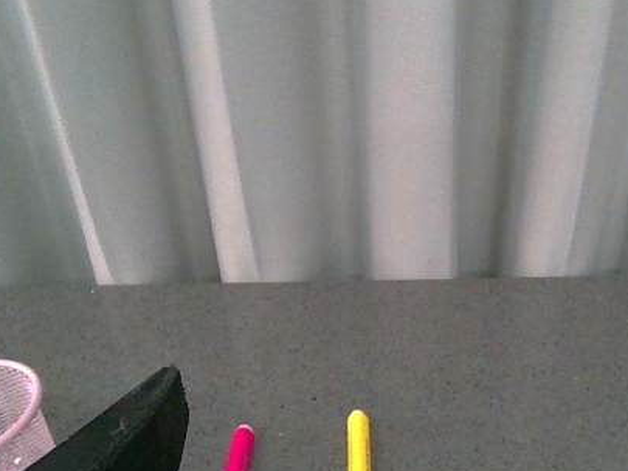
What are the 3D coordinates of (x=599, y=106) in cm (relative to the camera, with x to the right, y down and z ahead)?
(26.1, -11.9, 54.3)

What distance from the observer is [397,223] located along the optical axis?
2.053ft

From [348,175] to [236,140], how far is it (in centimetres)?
13.0

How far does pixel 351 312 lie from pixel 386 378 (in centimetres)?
10.3

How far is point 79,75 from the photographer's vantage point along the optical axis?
1.857 ft

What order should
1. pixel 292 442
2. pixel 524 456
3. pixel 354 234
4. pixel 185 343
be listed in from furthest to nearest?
pixel 354 234 > pixel 185 343 > pixel 292 442 > pixel 524 456

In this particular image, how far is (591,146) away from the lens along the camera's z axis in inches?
22.08

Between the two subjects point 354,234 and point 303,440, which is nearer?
point 303,440

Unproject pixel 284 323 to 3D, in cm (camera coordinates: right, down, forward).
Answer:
(-2.7, 8.4, 59.2)

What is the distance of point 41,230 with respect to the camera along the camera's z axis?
0.72m

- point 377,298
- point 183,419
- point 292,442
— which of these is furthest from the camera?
point 377,298

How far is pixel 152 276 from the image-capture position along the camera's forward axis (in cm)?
69.4

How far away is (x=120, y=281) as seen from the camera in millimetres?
682

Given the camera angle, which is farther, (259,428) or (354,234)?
(354,234)

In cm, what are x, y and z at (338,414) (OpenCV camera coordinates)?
(2.0, 14.0, 47.8)

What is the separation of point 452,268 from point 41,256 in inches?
18.19

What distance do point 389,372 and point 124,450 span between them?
452 millimetres

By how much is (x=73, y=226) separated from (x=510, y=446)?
19.42 inches

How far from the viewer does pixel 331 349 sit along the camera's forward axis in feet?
1.81

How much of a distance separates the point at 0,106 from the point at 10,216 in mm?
118

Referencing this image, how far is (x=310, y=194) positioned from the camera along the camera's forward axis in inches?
25.18

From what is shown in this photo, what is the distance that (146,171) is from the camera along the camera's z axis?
641mm
